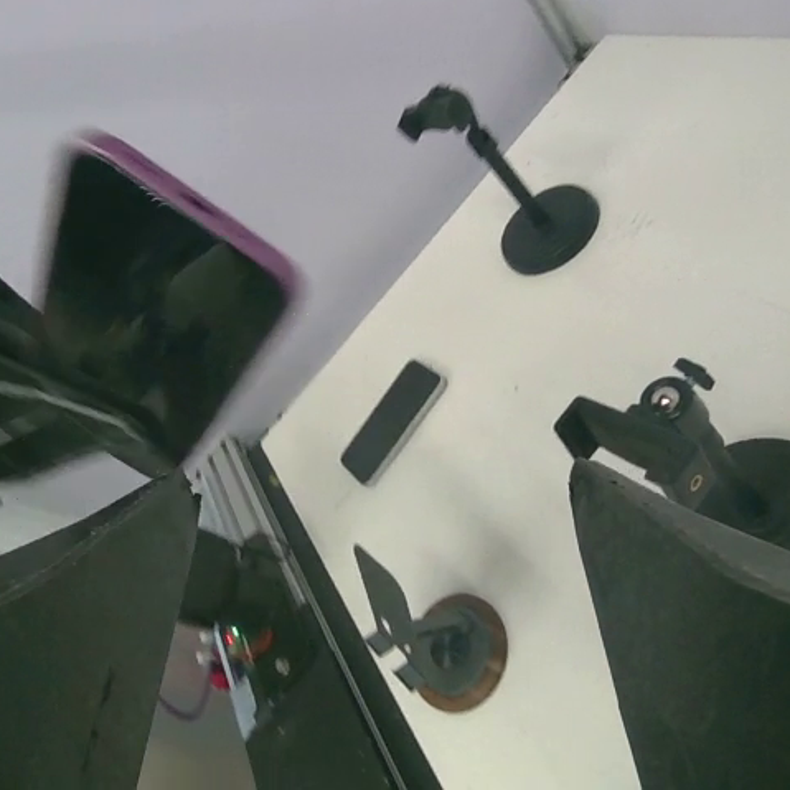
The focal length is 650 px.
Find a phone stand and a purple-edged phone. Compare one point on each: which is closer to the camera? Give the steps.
Phone stand: at (456, 648), depth ≈ 51.5 cm
Purple-edged phone: at (165, 296), depth ≈ 19.5 cm
Compare the depths: 19.5 < 51.5
Closer to the camera: purple-edged phone
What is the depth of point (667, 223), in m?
0.60
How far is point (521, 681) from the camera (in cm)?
48.2
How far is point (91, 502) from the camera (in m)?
0.90
